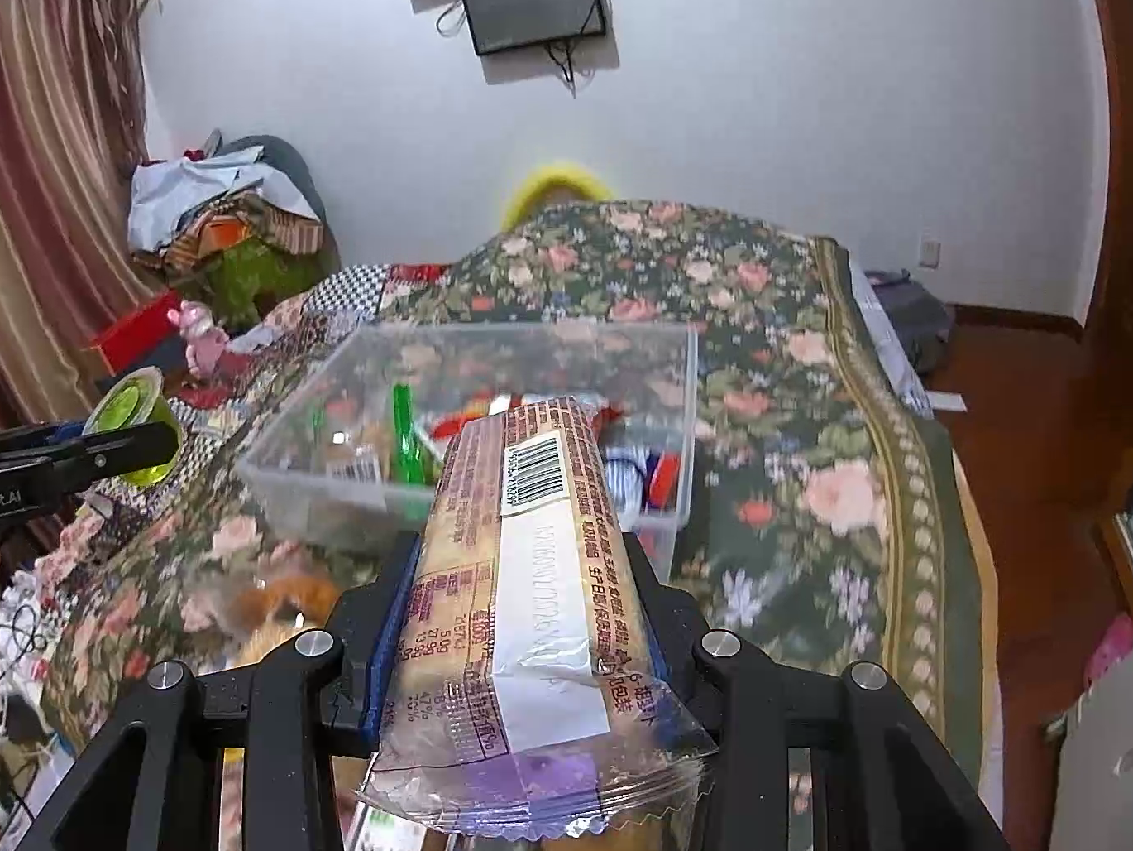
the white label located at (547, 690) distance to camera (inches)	2.5
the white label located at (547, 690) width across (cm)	1.4
